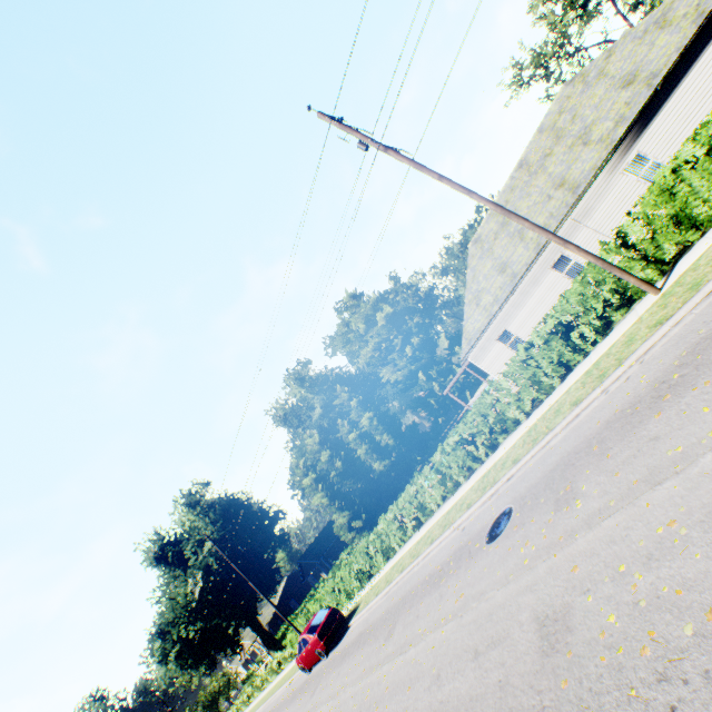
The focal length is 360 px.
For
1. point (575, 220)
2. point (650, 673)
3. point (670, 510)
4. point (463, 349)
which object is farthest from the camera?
point (463, 349)

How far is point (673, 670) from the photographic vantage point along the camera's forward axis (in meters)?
3.11

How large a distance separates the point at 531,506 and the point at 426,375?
43005 mm

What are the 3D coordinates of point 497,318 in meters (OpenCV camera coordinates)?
(8.59, -2.26, 21.55)

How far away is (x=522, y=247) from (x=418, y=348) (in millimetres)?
32841

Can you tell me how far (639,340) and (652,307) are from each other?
55.2 inches

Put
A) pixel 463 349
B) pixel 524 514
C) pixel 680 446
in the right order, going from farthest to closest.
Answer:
pixel 463 349 → pixel 524 514 → pixel 680 446

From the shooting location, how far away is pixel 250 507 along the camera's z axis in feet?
185

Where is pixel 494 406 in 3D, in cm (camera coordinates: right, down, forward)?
(569, 208, 1462)

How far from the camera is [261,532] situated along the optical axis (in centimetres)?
5644

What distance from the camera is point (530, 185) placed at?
2097cm

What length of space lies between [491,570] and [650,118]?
767 inches

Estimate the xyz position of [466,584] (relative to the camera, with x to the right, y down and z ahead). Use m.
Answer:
(2.60, 5.37, 8.36)

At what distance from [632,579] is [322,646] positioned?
19.0 metres

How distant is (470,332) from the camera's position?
76.1ft

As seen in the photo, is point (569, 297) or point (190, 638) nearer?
point (569, 297)

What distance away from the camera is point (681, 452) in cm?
481

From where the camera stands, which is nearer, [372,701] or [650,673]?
[650,673]

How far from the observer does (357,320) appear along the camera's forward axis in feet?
179

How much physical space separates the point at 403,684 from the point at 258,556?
44600 mm

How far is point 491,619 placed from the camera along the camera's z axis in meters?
6.37

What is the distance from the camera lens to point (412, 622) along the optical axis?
33.0 ft

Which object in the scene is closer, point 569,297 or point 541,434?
point 541,434
